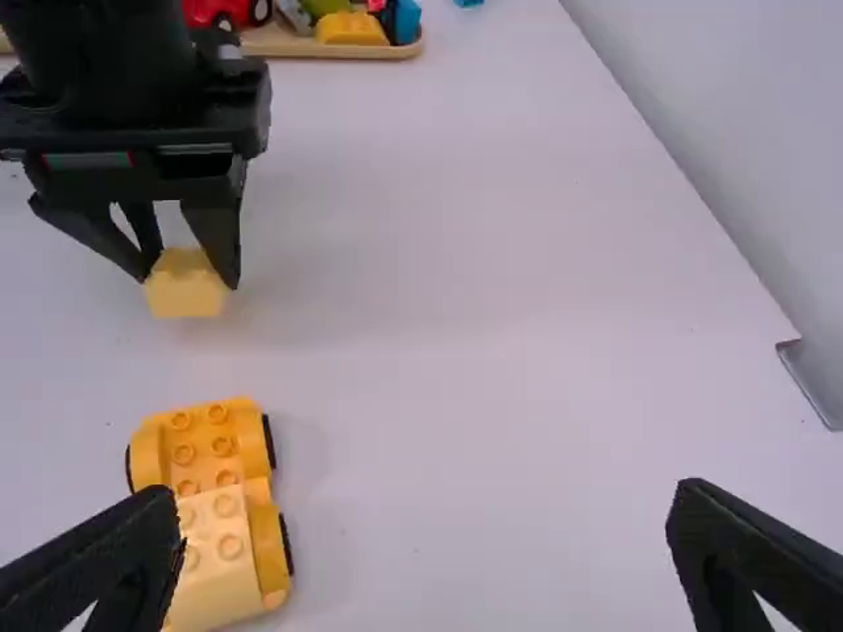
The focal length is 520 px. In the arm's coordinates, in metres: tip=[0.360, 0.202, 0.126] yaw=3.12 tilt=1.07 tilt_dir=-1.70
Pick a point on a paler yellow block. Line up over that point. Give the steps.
Paler yellow block: at (182, 286)
Going straight down, the gripper lands at: (358, 608)
Error right in the picture ≈ -0.099 m
Error up in the picture ≈ 0.132 m
Picture right, in the arm's axes = (cos(yaw), sin(yaw)) = (cos(3.12), sin(3.12)) = (-1.000, 0.022)
Picture up, in the arm's axes = (-sin(yaw), cos(yaw)) = (-0.022, -1.000)
Move = error right · picture right + error up · picture up = -0.099 · (-1.000, 0.022) + 0.132 · (-0.022, -1.000) = (0.096, -0.134) m
Goal = tip + move = (0.360, 0.202) + (0.096, -0.134) = (0.456, 0.068) m
Length of the move = √(0.096² + (-0.134)²) = 0.165 m
Lined up to begin with (within 0.02 m)? 0.165 ≥ 0.02, so no
